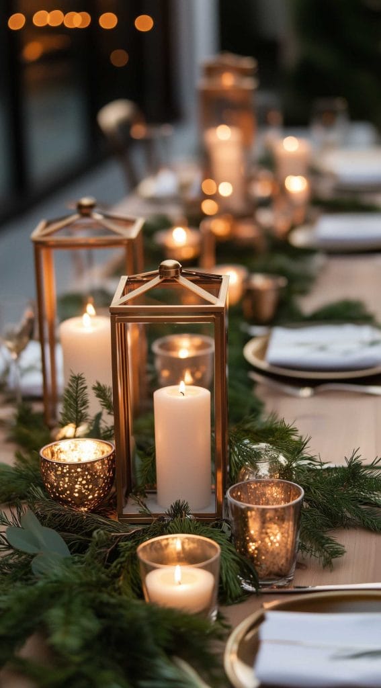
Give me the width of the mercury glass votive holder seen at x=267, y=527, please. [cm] About 6 cm, judging by the image.
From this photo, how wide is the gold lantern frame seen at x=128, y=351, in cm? Approximately 12 cm.
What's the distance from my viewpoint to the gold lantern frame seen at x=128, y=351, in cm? It's about 154 cm away.
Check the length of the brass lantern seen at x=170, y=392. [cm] 27 cm end to end.
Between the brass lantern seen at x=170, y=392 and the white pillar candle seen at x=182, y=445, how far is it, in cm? roughly 6 cm
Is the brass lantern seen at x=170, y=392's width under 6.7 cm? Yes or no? No
